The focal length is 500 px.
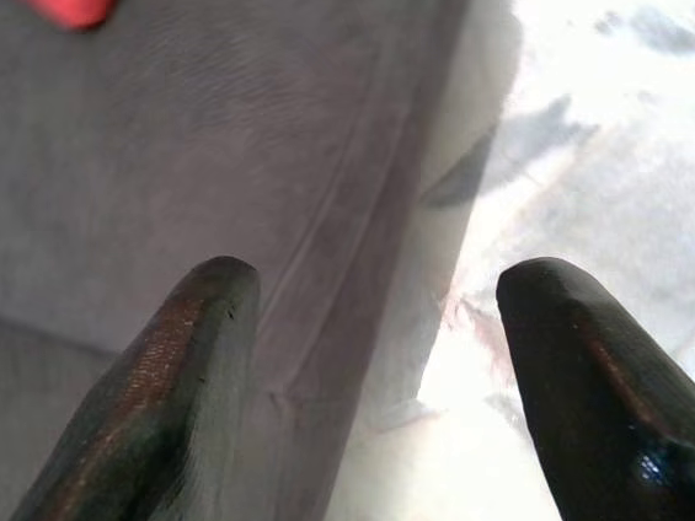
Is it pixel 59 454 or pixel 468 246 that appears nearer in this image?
pixel 59 454

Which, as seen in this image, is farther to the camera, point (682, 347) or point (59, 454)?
point (682, 347)

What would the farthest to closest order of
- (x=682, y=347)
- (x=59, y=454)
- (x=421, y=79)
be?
(x=682, y=347) → (x=421, y=79) → (x=59, y=454)

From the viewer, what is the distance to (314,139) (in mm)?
318

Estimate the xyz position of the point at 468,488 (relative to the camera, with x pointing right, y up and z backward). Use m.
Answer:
(0.155, -0.293, -0.647)

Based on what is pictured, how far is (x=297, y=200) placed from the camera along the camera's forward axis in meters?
0.321

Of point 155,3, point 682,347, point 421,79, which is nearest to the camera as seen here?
point 155,3

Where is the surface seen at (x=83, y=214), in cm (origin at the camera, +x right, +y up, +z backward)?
(-16.9, 3.0, -31.8)

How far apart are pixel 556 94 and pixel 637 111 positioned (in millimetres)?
98

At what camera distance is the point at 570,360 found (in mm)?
74

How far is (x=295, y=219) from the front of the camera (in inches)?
12.75

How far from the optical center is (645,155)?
1.980ft

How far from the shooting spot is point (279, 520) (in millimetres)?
404

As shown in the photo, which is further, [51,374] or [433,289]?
[433,289]

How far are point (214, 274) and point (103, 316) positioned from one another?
26.8cm

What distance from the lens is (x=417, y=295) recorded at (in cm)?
68.3

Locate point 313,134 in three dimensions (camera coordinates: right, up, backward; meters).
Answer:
(-0.022, 0.080, -0.318)

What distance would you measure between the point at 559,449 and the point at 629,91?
66.8 centimetres

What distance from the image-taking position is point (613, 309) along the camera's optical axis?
7.5cm

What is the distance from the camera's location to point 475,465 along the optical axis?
64.5cm

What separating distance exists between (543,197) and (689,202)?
0.161 metres

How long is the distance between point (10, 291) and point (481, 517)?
0.587m

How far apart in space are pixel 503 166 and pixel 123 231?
499 millimetres
